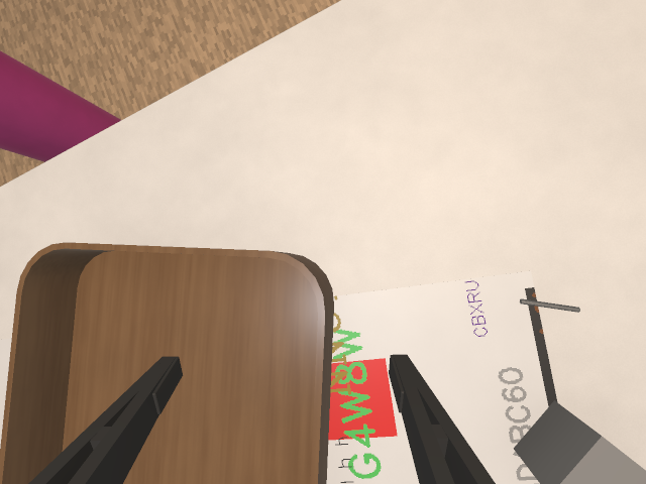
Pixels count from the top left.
side offset from the fingertips to the block (inches; count right as positive): +5
lateral correction for the driver bit: right
hand-cam up/down offset from the tool axis to the block (inches; positive means up): -3
